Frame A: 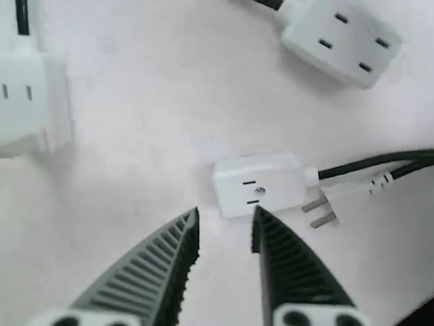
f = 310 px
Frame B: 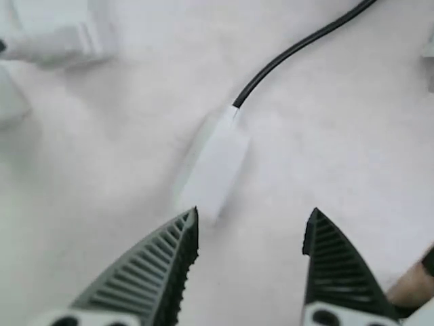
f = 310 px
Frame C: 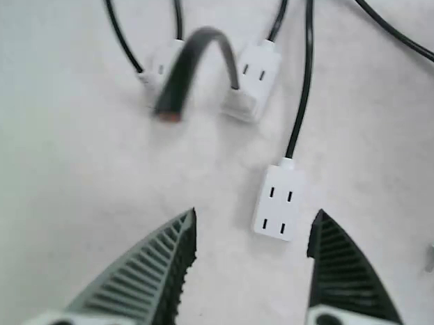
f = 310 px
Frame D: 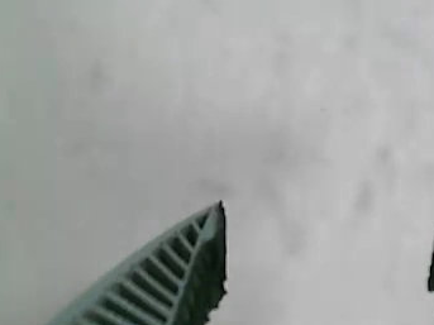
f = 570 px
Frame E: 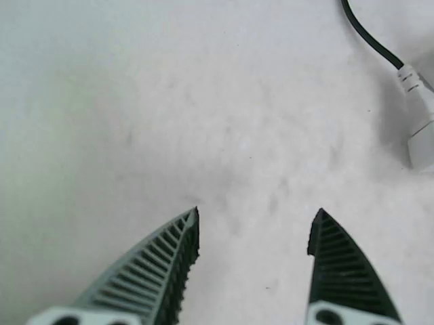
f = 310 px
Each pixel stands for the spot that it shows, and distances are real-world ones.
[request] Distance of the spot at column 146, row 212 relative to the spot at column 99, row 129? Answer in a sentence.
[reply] I get 0.063 m.
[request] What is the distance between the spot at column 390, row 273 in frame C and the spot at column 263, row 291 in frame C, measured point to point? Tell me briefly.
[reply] approx 0.087 m
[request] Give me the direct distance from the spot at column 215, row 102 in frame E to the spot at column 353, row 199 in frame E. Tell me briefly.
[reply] 0.100 m or so.
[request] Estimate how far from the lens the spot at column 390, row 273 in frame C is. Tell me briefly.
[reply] 0.212 m, roughly.
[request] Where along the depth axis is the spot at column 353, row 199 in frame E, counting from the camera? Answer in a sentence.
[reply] Its depth is about 0.172 m.
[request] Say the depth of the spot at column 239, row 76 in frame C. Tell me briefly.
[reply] Around 0.226 m.
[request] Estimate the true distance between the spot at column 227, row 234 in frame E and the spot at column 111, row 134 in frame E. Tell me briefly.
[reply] 0.097 m
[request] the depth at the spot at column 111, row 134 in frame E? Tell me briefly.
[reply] 0.197 m from the camera.
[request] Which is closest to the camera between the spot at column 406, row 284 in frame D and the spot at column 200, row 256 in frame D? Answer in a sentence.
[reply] The spot at column 200, row 256 in frame D is closer.
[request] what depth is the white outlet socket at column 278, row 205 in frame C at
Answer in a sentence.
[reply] The white outlet socket at column 278, row 205 in frame C sits about 0.222 m away.
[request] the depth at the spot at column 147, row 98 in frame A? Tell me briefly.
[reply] Roughly 0.170 m from the viewpoint.
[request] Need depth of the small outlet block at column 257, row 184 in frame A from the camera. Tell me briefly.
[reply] Roughly 0.178 m.
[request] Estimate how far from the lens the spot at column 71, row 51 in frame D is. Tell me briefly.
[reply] Roughly 0.194 m from the viewpoint.
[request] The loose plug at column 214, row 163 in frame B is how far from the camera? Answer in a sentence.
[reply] The loose plug at column 214, row 163 in frame B sits about 0.171 m away.
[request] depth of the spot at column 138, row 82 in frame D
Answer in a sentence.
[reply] Its depth is about 0.189 m.
